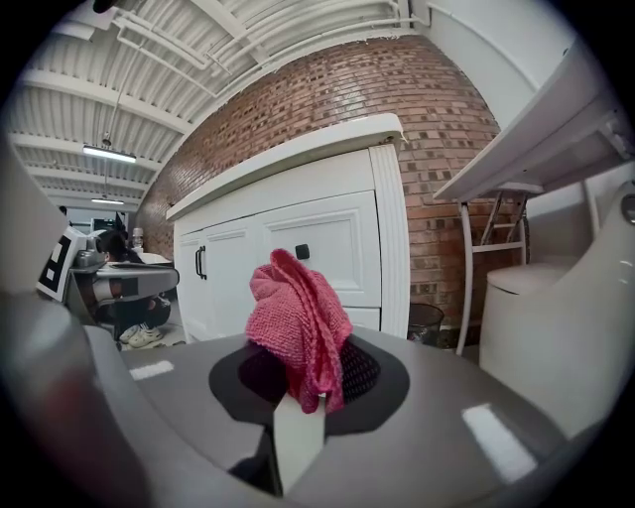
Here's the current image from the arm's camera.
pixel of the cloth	(295, 318)
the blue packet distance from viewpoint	Not in this picture
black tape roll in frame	No
